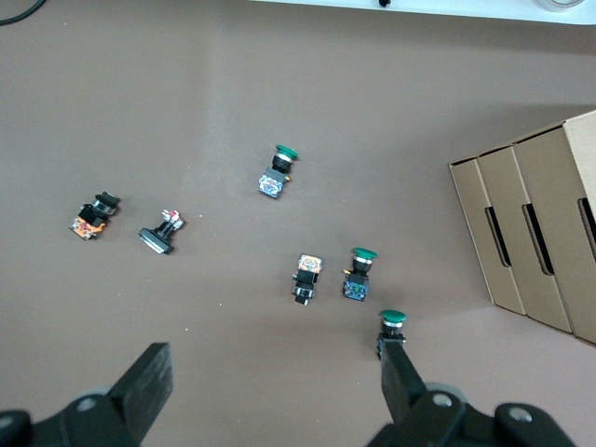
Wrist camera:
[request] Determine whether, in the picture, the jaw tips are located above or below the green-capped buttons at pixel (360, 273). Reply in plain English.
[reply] In the picture, the jaw tips are below the green-capped buttons at pixel (360, 273).
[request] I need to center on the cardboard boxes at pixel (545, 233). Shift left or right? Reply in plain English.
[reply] To reach the cardboard boxes at pixel (545, 233), the hand has to go right.
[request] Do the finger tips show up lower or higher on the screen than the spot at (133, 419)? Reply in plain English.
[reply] In the image, the finger tips appear higher than the spot at (133, 419).
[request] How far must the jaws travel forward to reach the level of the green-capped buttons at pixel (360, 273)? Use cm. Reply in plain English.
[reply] Ignoring sideways offset, the green-capped buttons at pixel (360, 273) is ahead of the fingertips along the approach axis by 39.5cm.
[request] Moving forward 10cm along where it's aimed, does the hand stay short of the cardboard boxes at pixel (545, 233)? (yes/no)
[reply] Yes.
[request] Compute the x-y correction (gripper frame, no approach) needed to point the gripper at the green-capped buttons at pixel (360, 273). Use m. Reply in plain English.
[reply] Aligning the claw with the green-capped buttons at pixel (360, 273) in the end effector's frame takes 0.109m to the right and 0.062m down.
